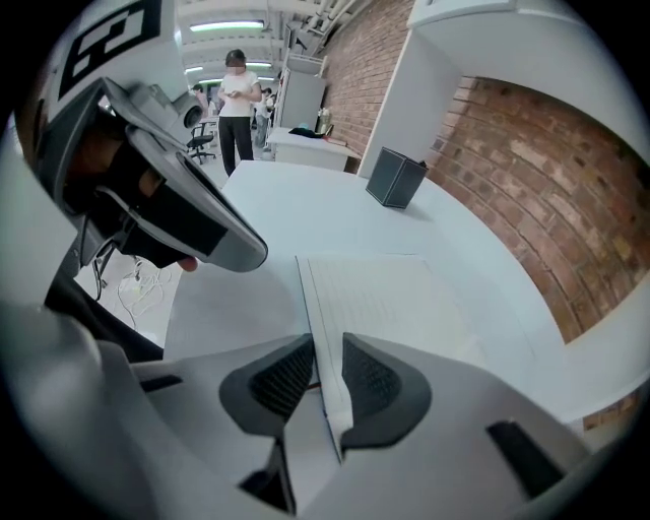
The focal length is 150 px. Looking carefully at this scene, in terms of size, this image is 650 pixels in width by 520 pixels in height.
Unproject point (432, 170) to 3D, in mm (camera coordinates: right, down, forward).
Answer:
(421, -364, 501)

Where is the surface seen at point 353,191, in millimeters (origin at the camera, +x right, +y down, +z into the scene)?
(65, -171, 364)

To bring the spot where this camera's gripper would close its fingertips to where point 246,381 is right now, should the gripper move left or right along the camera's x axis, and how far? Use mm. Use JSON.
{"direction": "left", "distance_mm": 26}

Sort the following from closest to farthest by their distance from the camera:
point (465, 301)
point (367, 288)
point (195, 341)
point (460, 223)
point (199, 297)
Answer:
point (195, 341) < point (199, 297) < point (367, 288) < point (465, 301) < point (460, 223)

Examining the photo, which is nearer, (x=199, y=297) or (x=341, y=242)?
(x=199, y=297)

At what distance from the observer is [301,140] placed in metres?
0.907

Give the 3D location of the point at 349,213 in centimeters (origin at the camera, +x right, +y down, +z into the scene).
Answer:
(4.1, -8.6, 27.9)

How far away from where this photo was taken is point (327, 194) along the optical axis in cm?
31.4

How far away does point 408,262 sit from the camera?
8.79 inches

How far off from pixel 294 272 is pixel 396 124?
52.3 centimetres

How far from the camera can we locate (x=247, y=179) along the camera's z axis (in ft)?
0.940

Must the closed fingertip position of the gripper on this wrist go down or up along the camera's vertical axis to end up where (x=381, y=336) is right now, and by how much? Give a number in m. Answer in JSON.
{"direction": "down", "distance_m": 0.021}

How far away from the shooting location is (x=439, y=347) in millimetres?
137

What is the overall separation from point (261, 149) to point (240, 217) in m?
3.947

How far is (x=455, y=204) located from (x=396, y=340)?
1.538ft

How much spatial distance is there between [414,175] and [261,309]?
38.9 cm

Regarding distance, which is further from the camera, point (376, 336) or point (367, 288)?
point (367, 288)

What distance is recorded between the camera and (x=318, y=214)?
25.0 centimetres

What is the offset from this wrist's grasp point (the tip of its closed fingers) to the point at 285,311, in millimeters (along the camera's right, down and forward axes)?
(-31, -6, 26)

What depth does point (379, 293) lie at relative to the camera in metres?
0.171

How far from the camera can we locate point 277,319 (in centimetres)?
12.6

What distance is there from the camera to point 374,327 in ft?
0.459

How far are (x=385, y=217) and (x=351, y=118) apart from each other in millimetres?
1331

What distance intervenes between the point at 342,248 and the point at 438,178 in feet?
1.897

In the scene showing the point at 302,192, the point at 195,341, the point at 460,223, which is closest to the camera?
the point at 195,341

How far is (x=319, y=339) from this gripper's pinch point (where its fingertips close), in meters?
0.021

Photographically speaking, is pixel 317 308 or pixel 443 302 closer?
pixel 317 308
